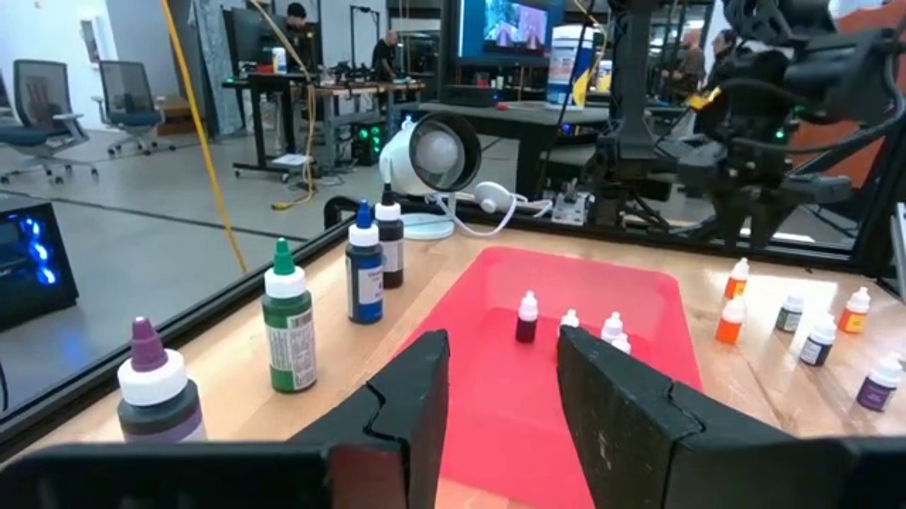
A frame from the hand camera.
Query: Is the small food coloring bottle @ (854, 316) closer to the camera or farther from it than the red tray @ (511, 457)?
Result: farther
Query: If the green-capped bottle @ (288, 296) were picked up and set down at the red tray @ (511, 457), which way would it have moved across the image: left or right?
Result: right
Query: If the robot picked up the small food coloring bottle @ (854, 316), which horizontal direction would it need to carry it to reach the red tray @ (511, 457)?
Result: left
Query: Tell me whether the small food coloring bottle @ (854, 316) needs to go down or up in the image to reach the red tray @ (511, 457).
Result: down
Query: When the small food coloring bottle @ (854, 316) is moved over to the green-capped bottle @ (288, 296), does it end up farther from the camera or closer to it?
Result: closer
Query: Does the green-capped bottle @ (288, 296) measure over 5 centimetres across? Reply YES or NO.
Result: NO
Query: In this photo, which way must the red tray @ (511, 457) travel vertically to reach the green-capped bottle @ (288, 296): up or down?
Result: up
